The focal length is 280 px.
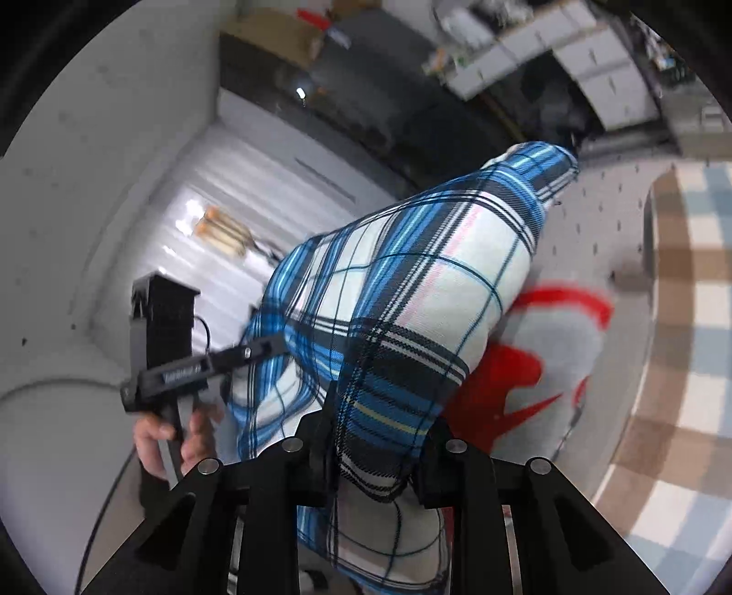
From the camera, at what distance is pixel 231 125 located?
71.54 inches

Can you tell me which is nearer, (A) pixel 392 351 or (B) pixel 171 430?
(A) pixel 392 351

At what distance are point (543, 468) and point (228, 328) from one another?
246.8cm

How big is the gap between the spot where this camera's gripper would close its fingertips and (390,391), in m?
0.041

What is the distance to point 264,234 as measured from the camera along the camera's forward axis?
7.050 feet

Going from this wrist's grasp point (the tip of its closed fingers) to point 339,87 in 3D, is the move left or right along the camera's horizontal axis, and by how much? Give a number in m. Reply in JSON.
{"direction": "left", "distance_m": 0.170}

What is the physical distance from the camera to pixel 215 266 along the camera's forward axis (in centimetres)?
205.3

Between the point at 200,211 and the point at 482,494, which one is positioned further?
the point at 200,211

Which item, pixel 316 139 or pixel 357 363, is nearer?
pixel 357 363

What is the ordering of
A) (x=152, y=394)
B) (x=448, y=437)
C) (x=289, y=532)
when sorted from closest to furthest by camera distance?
(x=289, y=532) < (x=448, y=437) < (x=152, y=394)

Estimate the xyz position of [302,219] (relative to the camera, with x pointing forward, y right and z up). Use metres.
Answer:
(2.241, -0.576, 0.789)

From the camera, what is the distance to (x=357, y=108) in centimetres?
128.9

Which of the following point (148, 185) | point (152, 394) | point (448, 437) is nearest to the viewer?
point (448, 437)

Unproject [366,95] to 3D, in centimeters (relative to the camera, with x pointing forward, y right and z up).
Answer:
(116.3, -2.5, 114.5)

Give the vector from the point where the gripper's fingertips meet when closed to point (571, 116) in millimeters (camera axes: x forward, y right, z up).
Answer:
(648, 894, 911)

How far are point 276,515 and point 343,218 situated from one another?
2.492 m

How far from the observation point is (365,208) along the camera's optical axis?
228.9 cm

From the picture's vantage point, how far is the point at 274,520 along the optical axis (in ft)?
0.162

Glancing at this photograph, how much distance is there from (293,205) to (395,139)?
1115 millimetres

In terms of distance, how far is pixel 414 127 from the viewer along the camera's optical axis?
4.157ft

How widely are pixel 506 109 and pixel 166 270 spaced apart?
2.634 metres

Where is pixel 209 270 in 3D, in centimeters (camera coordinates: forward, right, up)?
(204.3, -133.8, 34.6)

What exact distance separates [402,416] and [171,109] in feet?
7.587

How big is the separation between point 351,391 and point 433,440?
33 millimetres

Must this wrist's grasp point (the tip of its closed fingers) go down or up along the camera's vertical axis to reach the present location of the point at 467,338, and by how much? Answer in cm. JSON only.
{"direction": "up", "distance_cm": 2.8}

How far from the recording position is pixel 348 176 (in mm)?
1987

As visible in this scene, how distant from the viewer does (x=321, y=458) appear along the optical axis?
7.7 cm
